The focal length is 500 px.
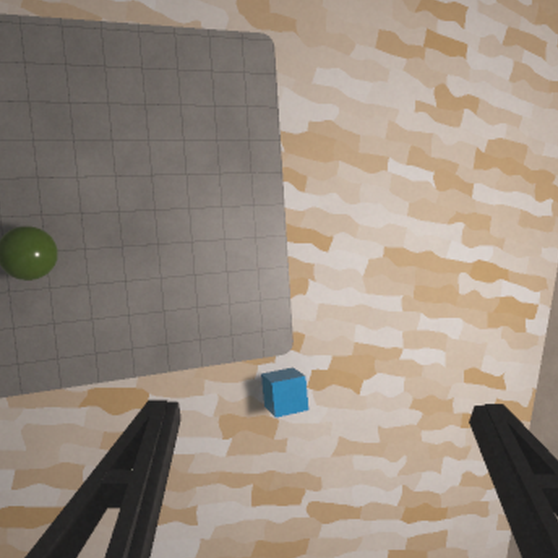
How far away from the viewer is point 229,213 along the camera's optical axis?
43.2 centimetres

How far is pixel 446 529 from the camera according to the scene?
535mm

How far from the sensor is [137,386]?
0.418m

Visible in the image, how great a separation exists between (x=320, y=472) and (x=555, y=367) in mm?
287

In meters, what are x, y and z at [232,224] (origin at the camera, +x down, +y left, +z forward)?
(-0.048, 0.040, 0.433)

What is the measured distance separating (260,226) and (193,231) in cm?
5.9

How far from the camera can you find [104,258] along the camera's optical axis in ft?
1.317

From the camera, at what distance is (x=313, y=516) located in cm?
48.1

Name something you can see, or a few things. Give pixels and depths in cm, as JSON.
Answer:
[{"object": "ball", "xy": [26, 253], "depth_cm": 34.7}, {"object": "cube", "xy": [284, 391], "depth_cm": 42.8}]

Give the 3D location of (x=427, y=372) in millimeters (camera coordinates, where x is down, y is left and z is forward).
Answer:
(96, -154, 512)

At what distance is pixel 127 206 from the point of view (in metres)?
0.404

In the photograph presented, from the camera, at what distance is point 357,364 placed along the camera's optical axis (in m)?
0.485

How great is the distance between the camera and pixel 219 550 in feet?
1.485
